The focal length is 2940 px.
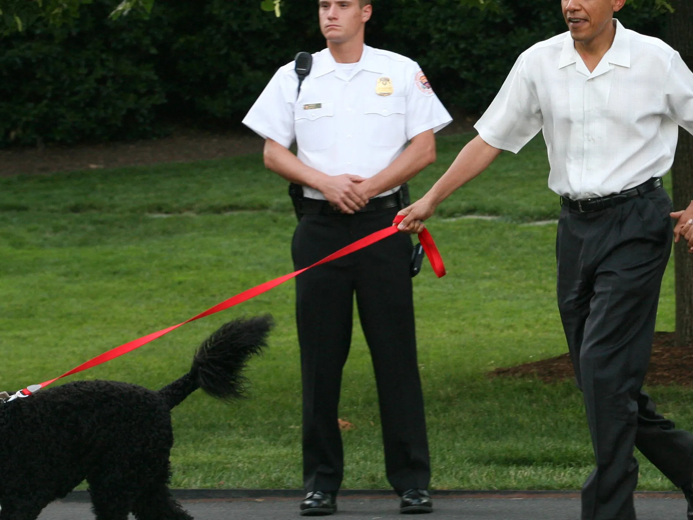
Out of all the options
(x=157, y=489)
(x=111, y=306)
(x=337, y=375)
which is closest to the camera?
(x=157, y=489)

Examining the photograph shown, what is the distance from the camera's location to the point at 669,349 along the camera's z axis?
19.6 m

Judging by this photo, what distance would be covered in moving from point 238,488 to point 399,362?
123 centimetres

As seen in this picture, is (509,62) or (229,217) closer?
(229,217)

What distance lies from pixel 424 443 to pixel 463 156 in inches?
66.6

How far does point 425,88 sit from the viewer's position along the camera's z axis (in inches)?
491

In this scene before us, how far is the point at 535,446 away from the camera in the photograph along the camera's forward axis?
15.0 meters

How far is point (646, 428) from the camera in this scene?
413 inches

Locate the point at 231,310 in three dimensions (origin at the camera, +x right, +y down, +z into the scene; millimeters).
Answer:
(-1022, 451, 26170)

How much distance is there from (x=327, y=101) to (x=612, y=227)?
2.39 metres

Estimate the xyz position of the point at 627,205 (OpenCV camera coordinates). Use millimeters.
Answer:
(972, -189, 10154)

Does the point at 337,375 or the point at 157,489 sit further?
the point at 337,375

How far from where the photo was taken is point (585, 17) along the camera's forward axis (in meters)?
10.2

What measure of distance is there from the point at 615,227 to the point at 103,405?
1.90 metres

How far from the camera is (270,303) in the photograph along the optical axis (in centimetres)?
2709

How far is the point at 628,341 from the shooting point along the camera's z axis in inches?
394

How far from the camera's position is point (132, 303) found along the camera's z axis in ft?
90.9

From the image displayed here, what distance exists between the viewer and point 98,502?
967 centimetres

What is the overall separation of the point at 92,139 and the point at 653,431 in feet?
117

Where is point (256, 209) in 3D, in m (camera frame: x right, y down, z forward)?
(-1.13, -0.64, 36.99)

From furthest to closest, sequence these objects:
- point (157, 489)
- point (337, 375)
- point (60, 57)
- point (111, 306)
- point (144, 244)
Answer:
point (60, 57), point (144, 244), point (111, 306), point (337, 375), point (157, 489)

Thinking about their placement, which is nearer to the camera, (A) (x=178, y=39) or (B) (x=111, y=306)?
(B) (x=111, y=306)

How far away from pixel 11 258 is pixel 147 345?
7896 millimetres
